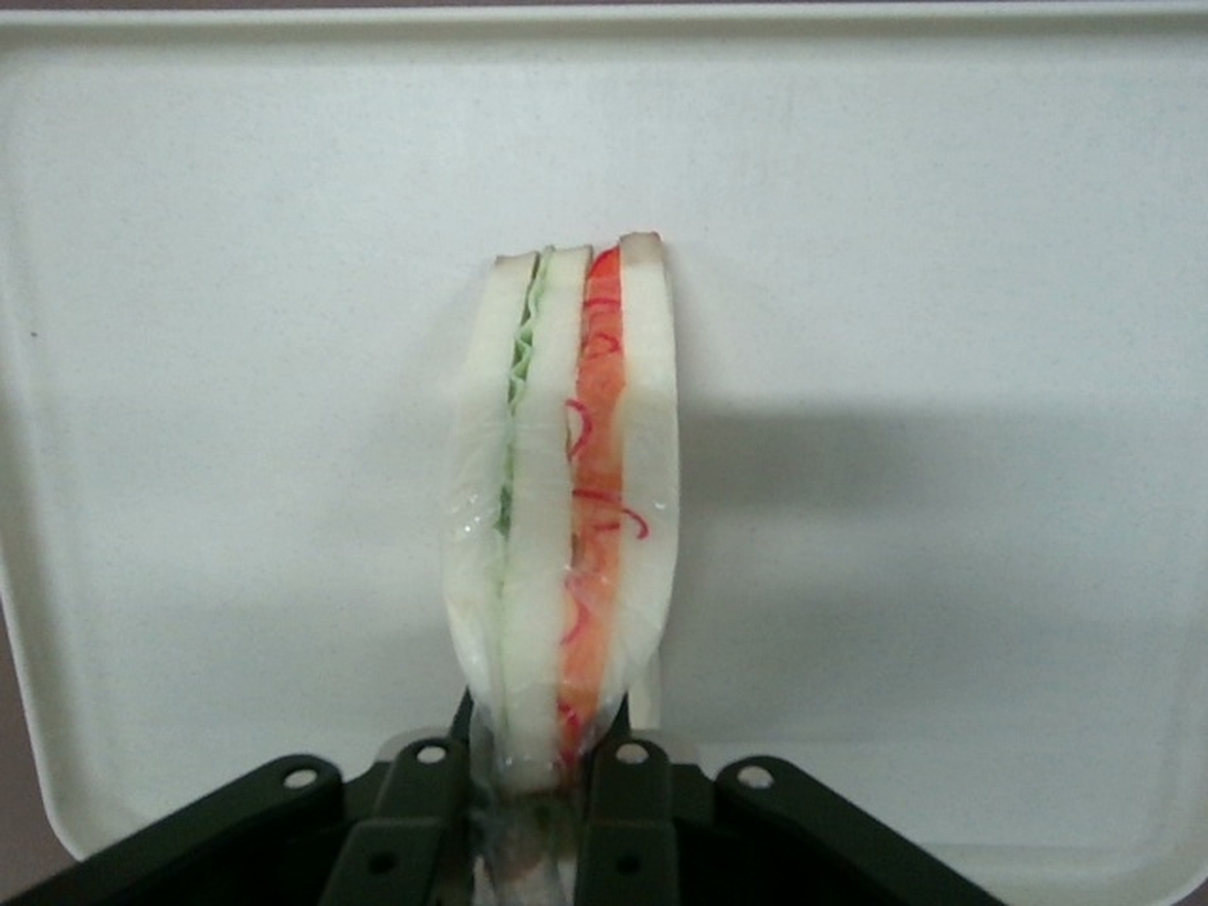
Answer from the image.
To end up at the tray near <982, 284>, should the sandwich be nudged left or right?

right

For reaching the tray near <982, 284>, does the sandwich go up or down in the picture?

up

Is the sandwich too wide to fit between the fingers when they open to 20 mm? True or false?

true

